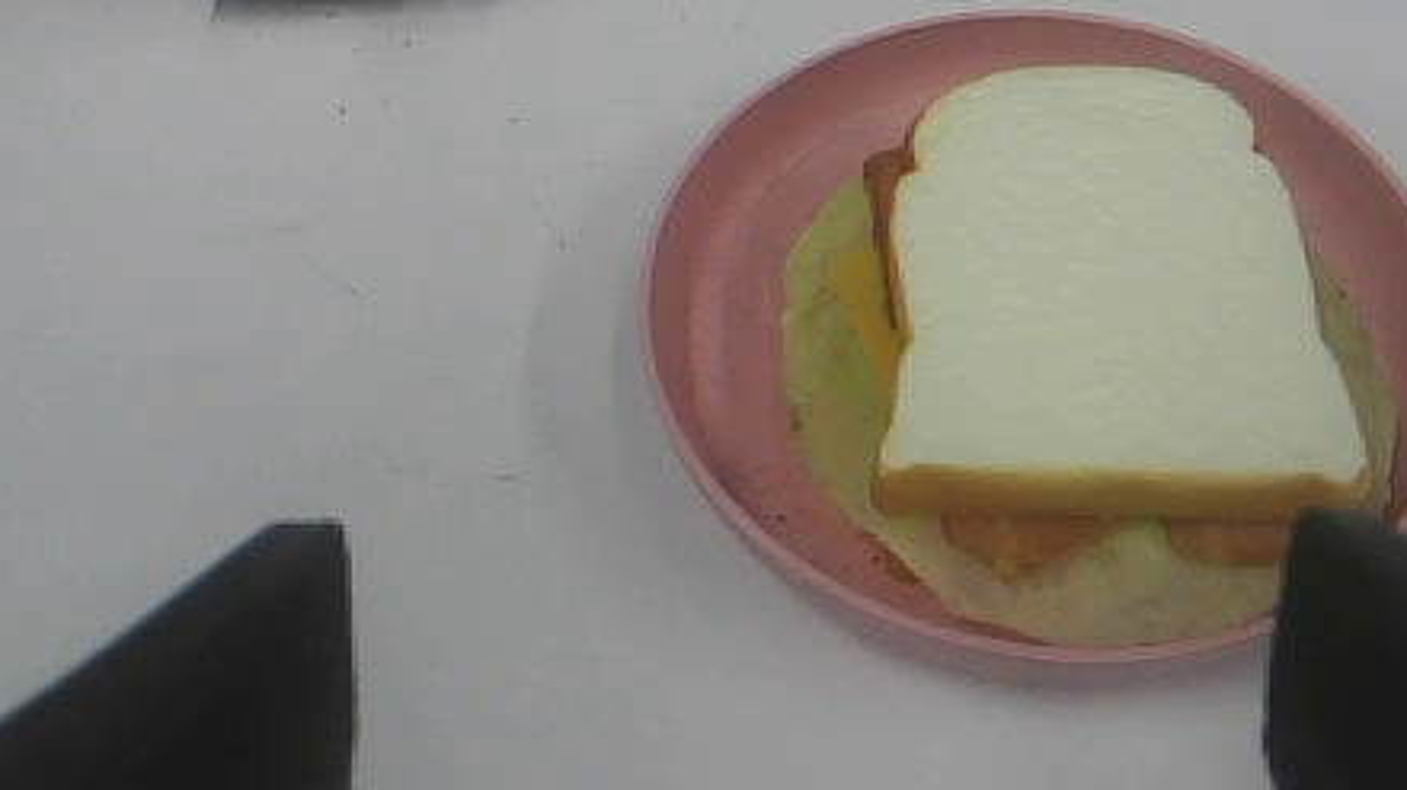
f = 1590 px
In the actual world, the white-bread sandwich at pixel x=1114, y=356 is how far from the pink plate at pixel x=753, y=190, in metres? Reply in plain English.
Straight-line distance, the white-bread sandwich at pixel x=1114, y=356 to the pink plate at pixel x=753, y=190: 0.132m.
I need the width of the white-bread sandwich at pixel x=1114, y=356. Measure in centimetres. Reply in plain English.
Measured across, the white-bread sandwich at pixel x=1114, y=356 comes to 10.2cm.
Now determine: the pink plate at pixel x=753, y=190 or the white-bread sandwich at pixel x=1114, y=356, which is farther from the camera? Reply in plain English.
Seen from the camera, of the pink plate at pixel x=753, y=190 and the white-bread sandwich at pixel x=1114, y=356 the further one is the pink plate.
